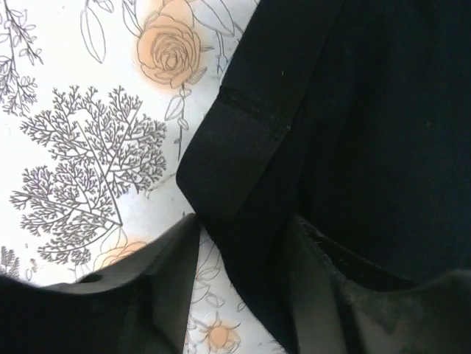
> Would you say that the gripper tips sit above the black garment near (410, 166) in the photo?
no
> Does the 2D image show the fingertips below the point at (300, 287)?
no
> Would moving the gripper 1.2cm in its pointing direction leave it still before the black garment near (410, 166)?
yes
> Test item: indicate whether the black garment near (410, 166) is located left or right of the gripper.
right
